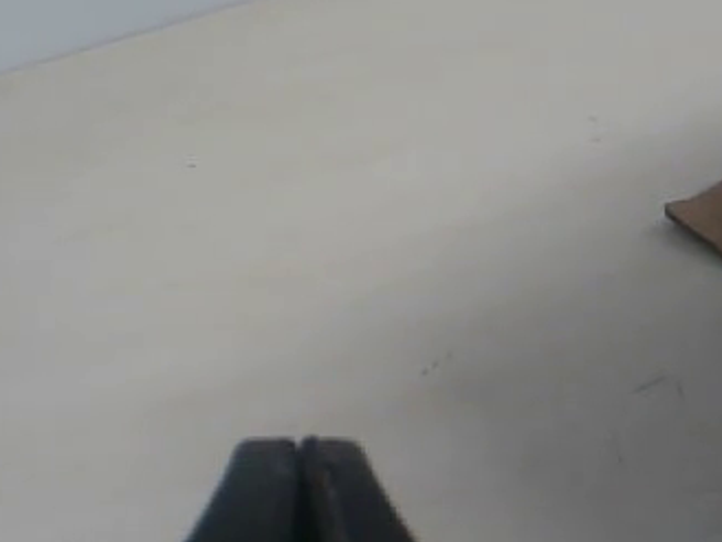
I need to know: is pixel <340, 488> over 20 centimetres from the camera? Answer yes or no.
no

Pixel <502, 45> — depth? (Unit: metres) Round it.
0.53 metres

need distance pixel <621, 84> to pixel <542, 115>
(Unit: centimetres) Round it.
4 centimetres

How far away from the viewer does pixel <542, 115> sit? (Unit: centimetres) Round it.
47 centimetres

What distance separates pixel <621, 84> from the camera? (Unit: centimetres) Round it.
48 centimetres

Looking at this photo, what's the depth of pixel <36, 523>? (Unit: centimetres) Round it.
36 centimetres

